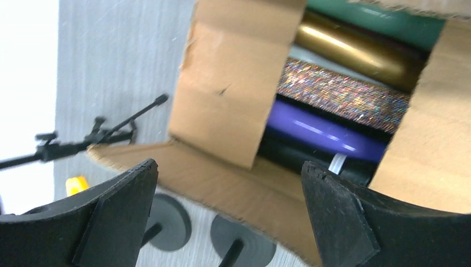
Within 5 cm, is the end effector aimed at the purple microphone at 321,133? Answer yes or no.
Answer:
no
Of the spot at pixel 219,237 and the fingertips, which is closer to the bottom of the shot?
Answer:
the spot at pixel 219,237
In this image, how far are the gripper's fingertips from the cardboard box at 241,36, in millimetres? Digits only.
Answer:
114
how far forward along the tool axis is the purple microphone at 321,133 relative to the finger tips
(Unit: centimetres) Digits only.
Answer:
7.8
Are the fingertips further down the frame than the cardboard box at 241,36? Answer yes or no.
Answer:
yes
